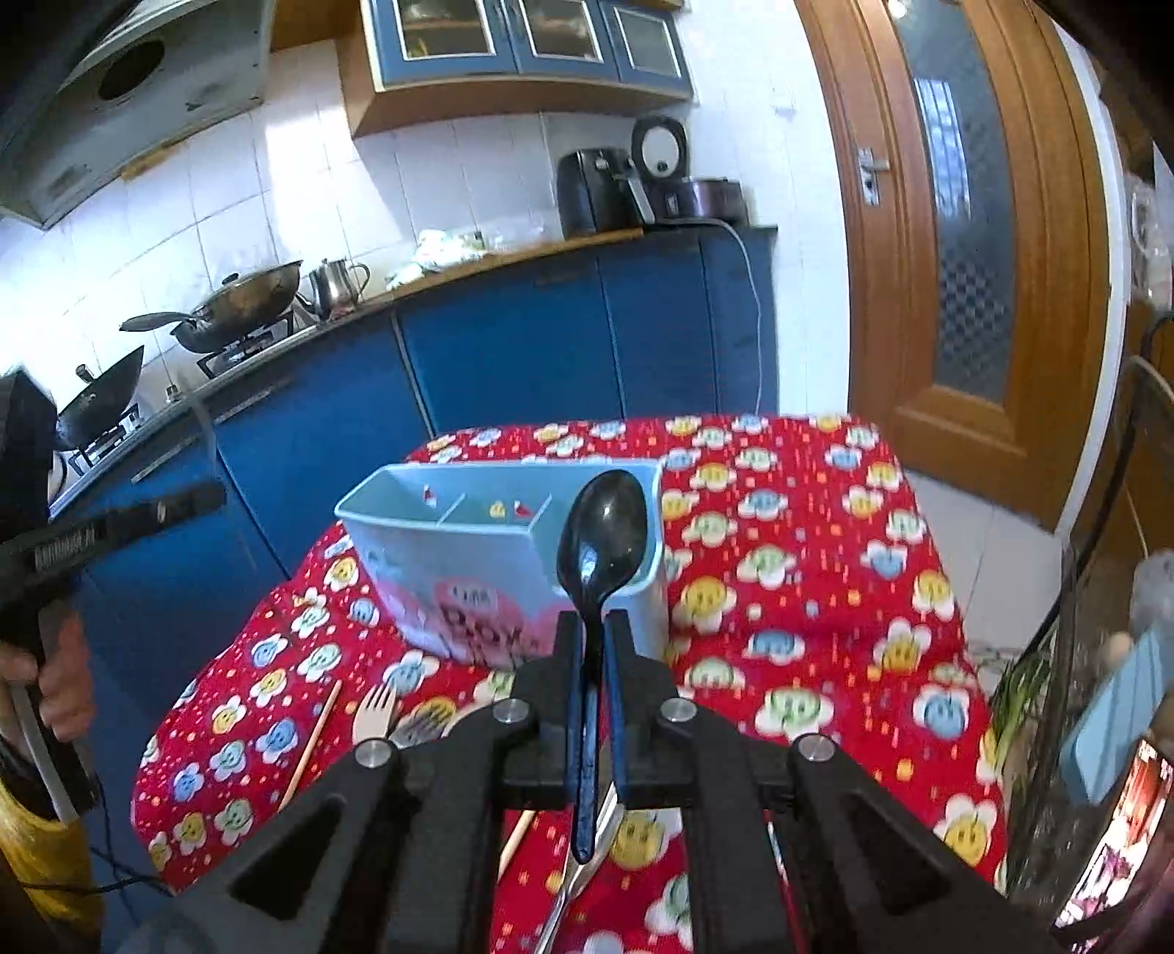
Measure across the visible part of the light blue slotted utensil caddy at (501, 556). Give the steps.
Real size: about 12.5 cm
Edges: (499, 462), (504, 668)
Size in pixels = sqrt((504 - 499)^2 + (668 - 462)^2) = 206 px
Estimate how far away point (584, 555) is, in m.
0.119
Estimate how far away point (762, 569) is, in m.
0.284
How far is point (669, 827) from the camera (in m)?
0.164
